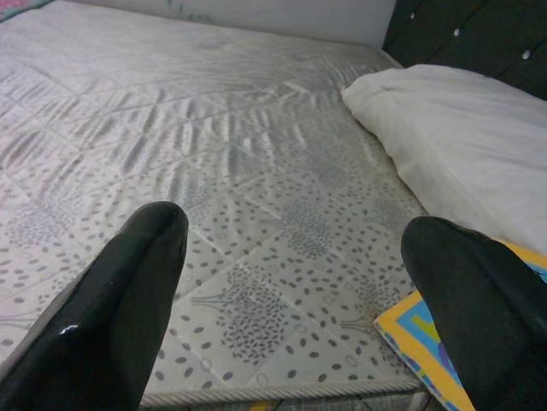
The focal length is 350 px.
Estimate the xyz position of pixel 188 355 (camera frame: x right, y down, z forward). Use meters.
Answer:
(-0.075, 0.131, 0.300)

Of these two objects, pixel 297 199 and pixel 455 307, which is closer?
pixel 455 307

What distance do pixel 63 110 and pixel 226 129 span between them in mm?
284

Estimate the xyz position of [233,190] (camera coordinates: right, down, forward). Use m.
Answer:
(-0.060, -0.021, 0.498)

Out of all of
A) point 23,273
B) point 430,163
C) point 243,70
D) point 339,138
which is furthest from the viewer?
point 243,70

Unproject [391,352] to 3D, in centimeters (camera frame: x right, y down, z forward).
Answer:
(11.4, 14.4, 33.7)

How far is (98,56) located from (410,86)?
2.410 ft

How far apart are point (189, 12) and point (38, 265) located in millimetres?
1256

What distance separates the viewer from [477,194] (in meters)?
0.421

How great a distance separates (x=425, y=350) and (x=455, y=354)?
0.293m

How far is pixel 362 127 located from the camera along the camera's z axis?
784 mm

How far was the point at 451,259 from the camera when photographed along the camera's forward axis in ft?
0.262

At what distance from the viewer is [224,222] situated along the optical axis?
0.441 m

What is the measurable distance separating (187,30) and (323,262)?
111.3cm

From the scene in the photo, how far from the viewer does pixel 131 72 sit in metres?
0.803

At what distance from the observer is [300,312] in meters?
0.353

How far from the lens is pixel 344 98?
80.7 cm

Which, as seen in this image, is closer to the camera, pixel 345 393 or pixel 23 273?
pixel 345 393

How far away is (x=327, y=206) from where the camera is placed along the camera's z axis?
508mm

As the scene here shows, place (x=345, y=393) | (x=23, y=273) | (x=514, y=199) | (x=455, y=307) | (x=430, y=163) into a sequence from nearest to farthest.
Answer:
(x=455, y=307) < (x=345, y=393) < (x=23, y=273) < (x=514, y=199) < (x=430, y=163)

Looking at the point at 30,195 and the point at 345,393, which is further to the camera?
the point at 30,195

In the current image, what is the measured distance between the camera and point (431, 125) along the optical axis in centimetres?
53.2

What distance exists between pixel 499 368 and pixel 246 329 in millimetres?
286
